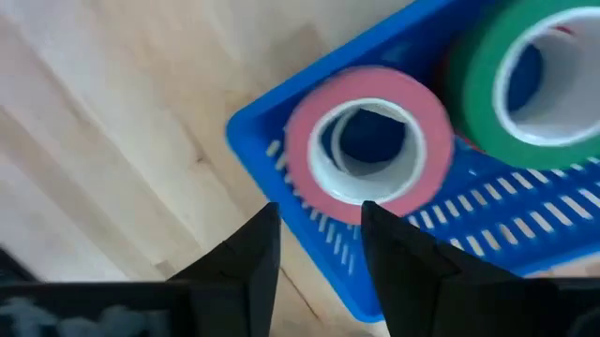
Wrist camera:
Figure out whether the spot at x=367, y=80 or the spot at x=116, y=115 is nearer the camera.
The spot at x=367, y=80.
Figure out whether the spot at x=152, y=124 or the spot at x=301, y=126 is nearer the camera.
The spot at x=301, y=126.
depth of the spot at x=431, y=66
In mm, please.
Roughly 143 mm.
